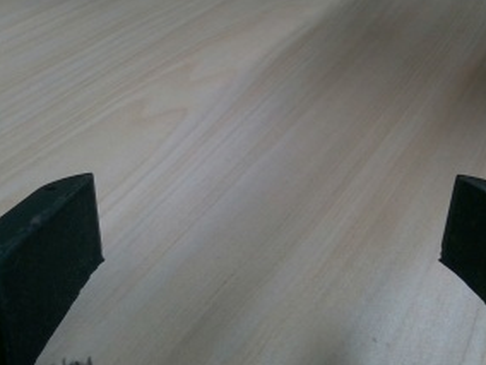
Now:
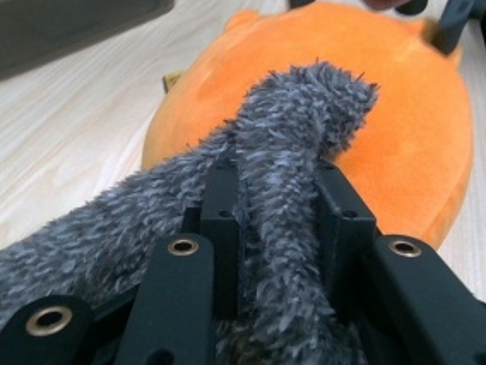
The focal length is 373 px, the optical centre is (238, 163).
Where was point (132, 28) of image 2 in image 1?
out of view
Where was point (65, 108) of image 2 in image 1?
[211, 13]
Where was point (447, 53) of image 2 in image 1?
moved
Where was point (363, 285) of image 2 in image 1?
on the gripper
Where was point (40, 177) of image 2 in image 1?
[178, 68]
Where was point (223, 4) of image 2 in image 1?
out of view
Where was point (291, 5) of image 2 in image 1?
out of view
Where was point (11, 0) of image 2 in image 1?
out of view
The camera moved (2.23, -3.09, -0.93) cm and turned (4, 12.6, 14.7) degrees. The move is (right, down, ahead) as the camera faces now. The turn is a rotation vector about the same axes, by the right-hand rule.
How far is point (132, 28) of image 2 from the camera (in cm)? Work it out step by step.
Same point in image 1: out of view, so can't triangulate
Estimated depth ≈ 32.4 cm
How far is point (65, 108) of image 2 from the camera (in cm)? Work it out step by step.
Same point in image 1: (211, 13)
Lens distortion: small
With the camera's turn undone = (211, 13) rotated by (-4, -12.6, -14.7) degrees = (93, 58)
Parallax in y = 58 − 108 = -50 px
Pixels from centre = 58 − 163 = -105 px
Depth = (focal length × move down − pixels from centre × move ahead) / parallax = (373 × (-3.09) − (-105) × (-0.93)) / (-50) = (-1152.57 − 97.65) / (-50) = -1250.22 / (-50) = 25.0 cm
